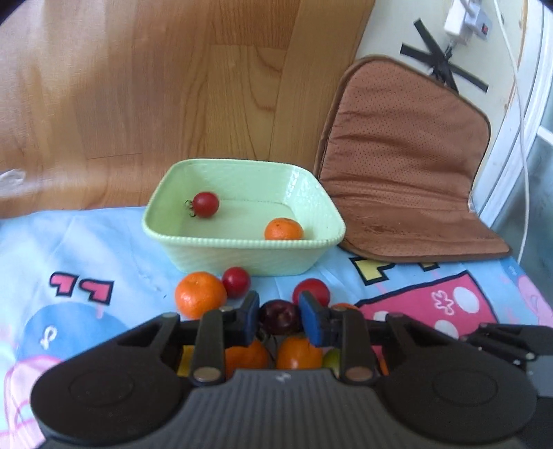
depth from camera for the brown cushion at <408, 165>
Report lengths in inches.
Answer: Around 14.6 in
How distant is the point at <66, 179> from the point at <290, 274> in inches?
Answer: Around 13.2 in
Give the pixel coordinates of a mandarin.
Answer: <199, 293>
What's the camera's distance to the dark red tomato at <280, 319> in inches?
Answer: Around 5.5 in
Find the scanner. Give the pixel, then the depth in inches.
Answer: I'd need a view that shows the scanner, and this one doesn't.
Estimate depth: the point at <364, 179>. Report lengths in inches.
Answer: Around 14.3 in
